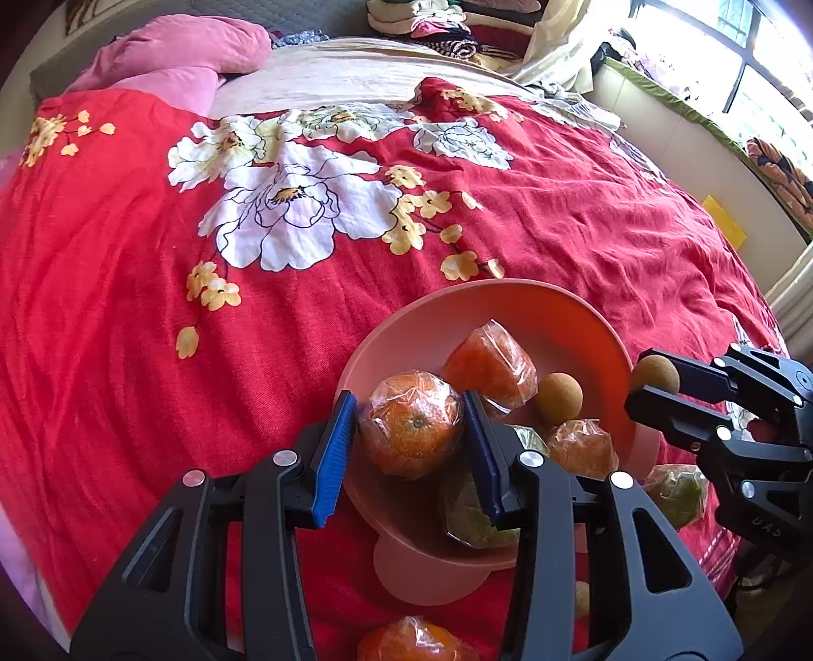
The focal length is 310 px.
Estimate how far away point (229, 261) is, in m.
0.164
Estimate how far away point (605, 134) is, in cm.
37.9
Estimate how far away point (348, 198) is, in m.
0.206
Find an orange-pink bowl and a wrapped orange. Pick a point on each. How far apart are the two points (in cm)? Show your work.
Orange-pink bowl: pixel (437, 326), depth ≈ 14.8 cm
Wrapped orange: pixel (413, 425), depth ≈ 10.0 cm
Offset across the image ≈ 3.5 cm
Depth offset = 14.8 - 10.0 = 4.8 cm
Total distance = √(offset across the image² + depth offset²) = √(3.5² + 4.8²) = 5.9 cm
